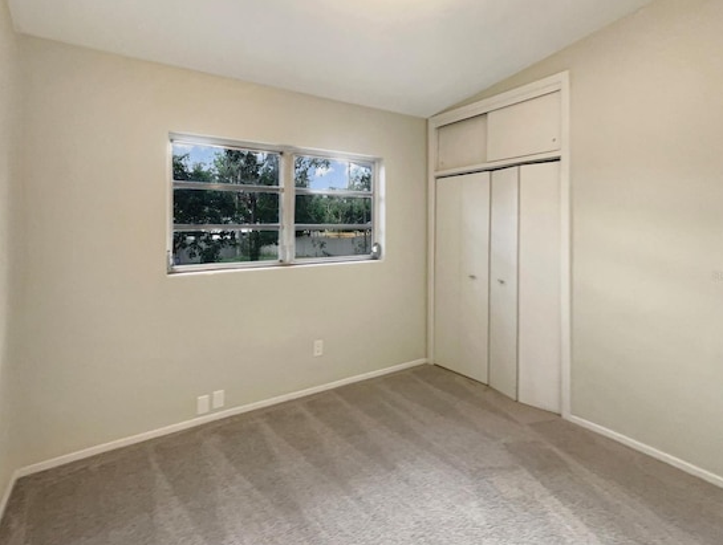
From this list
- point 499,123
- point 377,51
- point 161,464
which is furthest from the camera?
point 499,123

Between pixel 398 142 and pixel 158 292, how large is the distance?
8.04ft

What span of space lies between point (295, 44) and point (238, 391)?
2.39m

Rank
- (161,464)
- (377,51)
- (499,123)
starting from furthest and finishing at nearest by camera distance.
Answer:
(499,123) > (377,51) > (161,464)

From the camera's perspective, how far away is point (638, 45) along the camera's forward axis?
8.10 feet

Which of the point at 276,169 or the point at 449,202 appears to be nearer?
the point at 276,169

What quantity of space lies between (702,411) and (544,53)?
8.17 ft

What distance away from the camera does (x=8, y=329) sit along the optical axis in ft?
6.04

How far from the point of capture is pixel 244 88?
2.72 metres

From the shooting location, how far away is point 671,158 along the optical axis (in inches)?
92.7

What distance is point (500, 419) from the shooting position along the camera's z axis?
284cm

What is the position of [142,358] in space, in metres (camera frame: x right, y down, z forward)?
(-1.40, 0.55, 2.39)

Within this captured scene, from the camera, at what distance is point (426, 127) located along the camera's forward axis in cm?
385

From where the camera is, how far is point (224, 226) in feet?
9.17

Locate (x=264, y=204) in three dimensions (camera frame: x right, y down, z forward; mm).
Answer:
(-767, -532, 3000)

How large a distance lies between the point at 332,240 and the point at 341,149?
30.6 inches

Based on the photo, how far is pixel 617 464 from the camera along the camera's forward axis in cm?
234

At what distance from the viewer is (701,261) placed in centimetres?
226

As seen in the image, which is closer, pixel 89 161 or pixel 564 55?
pixel 89 161

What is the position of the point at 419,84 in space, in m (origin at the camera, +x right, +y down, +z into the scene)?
(0.45, -1.50, 3.12)

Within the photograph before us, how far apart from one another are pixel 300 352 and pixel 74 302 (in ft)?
5.18

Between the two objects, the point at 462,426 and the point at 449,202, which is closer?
the point at 462,426

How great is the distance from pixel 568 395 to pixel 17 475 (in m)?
3.46
